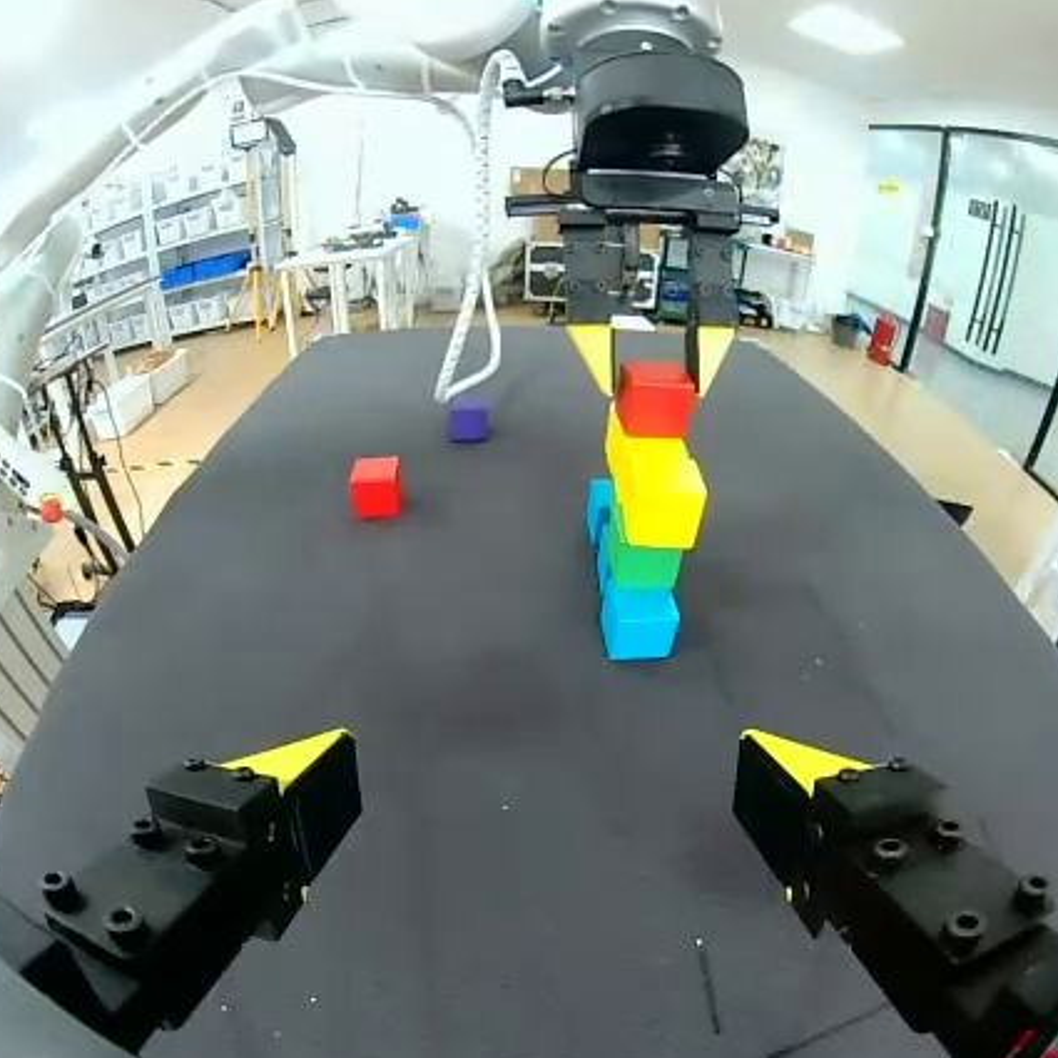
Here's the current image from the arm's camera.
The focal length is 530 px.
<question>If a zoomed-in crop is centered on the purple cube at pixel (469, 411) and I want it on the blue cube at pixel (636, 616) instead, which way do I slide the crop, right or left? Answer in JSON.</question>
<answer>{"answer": "right"}</answer>
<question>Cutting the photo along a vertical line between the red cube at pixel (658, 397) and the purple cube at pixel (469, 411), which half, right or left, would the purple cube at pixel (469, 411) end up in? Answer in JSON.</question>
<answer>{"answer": "left"}</answer>
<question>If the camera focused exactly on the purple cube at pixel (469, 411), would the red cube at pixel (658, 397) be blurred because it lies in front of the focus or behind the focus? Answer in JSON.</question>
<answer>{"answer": "in front of the focus"}</answer>
